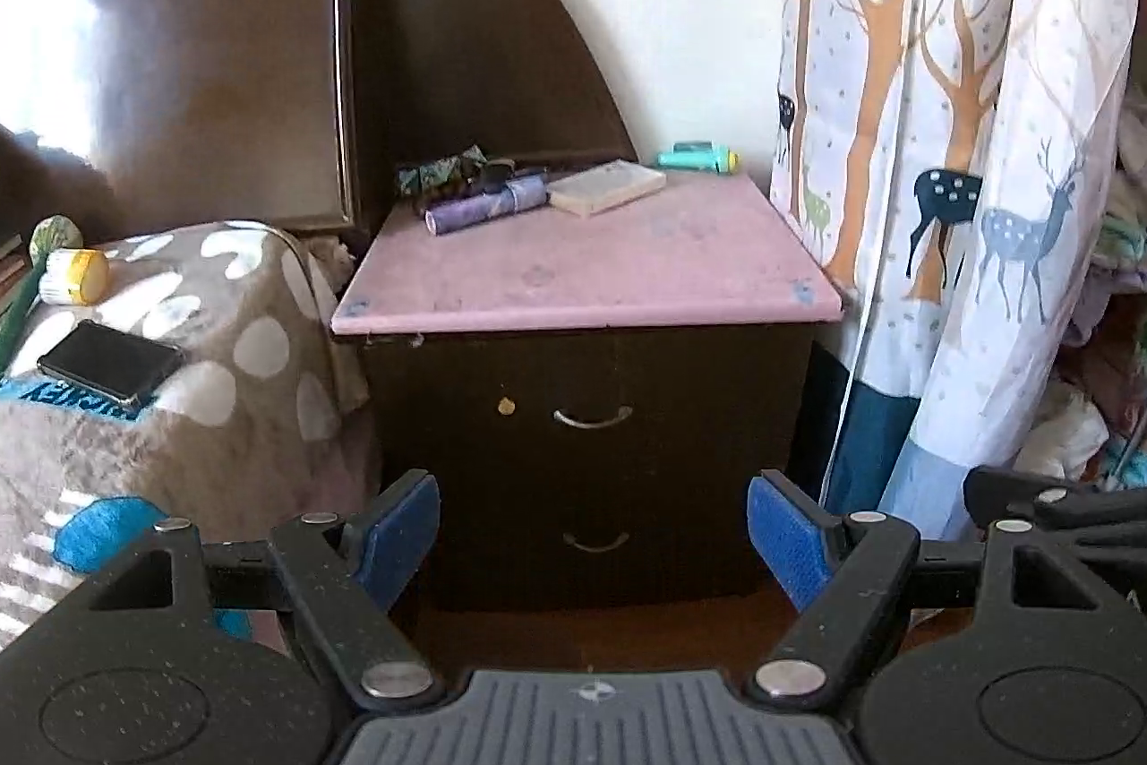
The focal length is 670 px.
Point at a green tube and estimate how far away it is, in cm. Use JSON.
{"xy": [697, 159], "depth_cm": 90.0}
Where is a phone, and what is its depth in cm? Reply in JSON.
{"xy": [111, 361], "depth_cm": 46.8}
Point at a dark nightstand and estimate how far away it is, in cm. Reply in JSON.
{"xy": [593, 442], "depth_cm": 68.8}
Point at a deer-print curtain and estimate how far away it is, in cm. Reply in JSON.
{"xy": [942, 128], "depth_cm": 49.6}
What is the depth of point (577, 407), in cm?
65.8
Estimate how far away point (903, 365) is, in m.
0.61
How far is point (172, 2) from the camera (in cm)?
63.4
